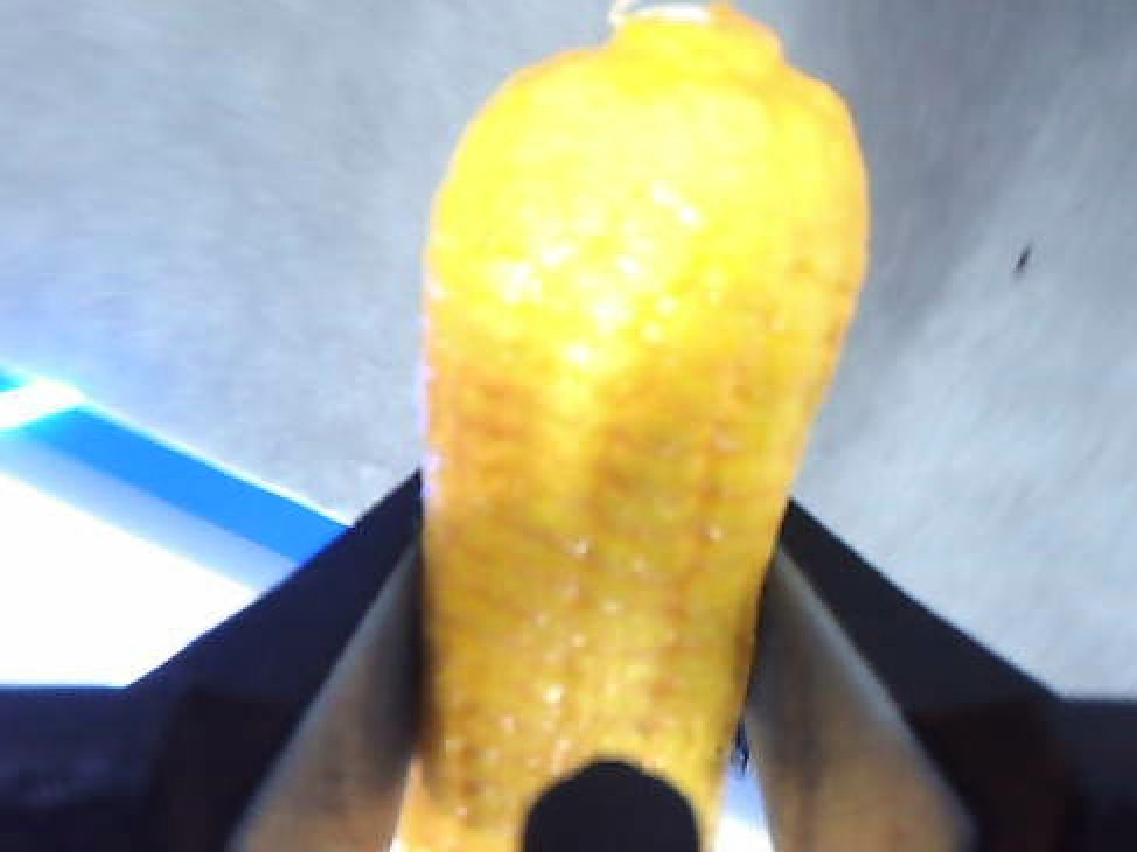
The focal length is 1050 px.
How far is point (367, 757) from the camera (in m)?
0.09
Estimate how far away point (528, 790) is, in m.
0.10
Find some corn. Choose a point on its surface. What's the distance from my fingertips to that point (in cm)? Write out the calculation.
Where the fingertips would meet: pixel (596, 491), depth ≈ 13.4 cm
Corn: pixel (643, 262), depth ≈ 8.6 cm
Forward = object depth - fingertip depth = 8.6 - 13.4 = -4.8 cm
Right of the fingertips ≈ 0.4 cm
Down from the fingertips ≈ -2.8 cm
Total distance = sqrt(forward^2 + right^2 + down^2) = sqrt((-4.8)^2 + 0.4^2 + (-2.8)^2) = 5.6 cm
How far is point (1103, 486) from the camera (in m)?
0.26
